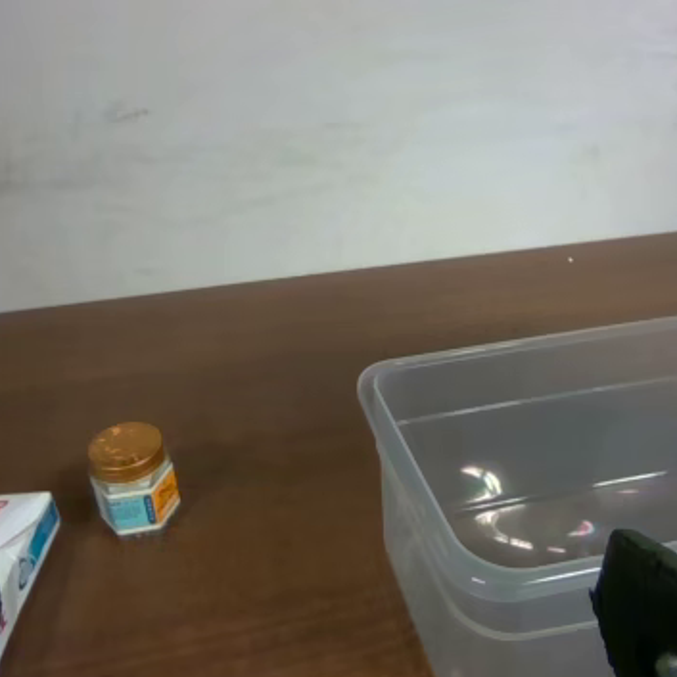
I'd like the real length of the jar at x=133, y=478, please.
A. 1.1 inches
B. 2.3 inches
B.
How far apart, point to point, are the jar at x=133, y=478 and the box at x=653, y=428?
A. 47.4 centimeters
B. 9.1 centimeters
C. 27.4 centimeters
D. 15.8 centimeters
C.
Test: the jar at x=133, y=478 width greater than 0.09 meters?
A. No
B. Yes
A.
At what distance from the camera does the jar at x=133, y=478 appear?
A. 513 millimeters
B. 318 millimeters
B.
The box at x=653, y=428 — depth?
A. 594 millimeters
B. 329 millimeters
B.
